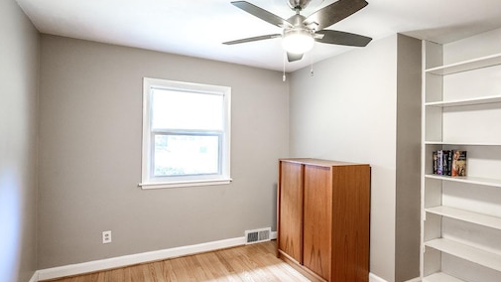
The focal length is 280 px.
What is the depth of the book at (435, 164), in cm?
277.9
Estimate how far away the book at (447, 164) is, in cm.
265.6
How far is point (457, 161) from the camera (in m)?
2.594
